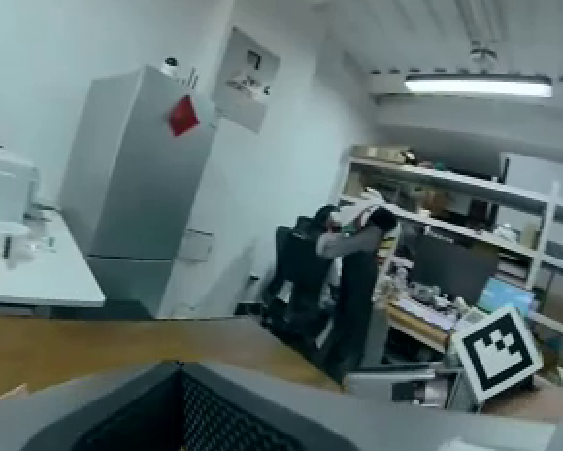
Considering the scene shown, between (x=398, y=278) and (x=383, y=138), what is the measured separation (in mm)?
2375

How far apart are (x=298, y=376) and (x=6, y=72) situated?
1.831 m

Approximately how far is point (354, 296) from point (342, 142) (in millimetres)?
2249

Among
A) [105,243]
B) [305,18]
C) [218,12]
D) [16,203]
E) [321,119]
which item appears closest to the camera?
[16,203]

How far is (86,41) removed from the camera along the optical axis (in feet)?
3.954

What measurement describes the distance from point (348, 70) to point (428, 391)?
3460mm

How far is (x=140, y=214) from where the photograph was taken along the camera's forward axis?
3.978 ft

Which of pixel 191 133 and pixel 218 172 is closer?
pixel 191 133

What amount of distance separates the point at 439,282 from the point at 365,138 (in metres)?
2.001

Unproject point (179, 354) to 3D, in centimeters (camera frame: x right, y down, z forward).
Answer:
(-21.8, 30.1, 61.1)

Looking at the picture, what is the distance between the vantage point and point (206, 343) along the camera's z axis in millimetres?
717

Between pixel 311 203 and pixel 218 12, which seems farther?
pixel 311 203

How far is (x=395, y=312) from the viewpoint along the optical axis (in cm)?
190.7

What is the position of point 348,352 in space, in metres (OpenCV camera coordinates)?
(0.336, 0.587, 1.380)

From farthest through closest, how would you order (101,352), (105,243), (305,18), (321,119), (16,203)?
(321,119) → (305,18) → (105,243) → (16,203) → (101,352)

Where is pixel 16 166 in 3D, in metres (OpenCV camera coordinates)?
(-0.758, -0.186, 0.615)

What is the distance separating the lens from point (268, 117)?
2228 millimetres

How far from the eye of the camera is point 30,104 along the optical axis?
3.522ft

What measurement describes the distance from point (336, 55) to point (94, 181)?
9.155ft

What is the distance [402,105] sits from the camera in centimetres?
367.0

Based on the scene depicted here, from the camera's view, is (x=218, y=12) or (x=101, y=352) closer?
(x=101, y=352)

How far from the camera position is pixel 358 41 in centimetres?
288.3

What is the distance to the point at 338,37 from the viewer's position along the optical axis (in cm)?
289.3
